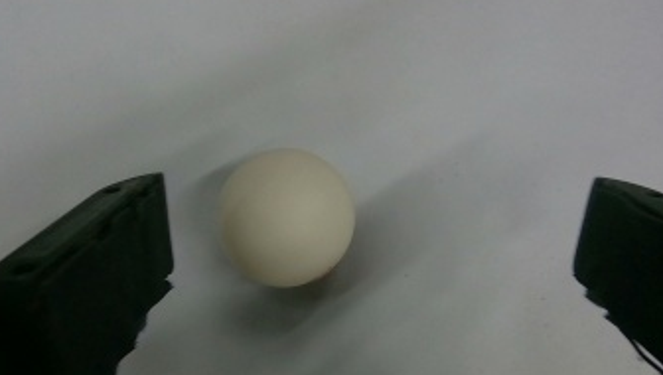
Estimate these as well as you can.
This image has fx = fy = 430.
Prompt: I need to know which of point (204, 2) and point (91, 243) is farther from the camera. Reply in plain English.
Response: Point (204, 2) is further.

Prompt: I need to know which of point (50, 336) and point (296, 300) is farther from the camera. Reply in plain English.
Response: Point (296, 300) is further.

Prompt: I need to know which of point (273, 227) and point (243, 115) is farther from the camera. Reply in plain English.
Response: Point (243, 115) is further.

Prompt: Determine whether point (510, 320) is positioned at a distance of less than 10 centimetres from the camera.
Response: nope

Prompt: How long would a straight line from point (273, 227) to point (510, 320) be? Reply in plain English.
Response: Straight line: 9.3 centimetres.

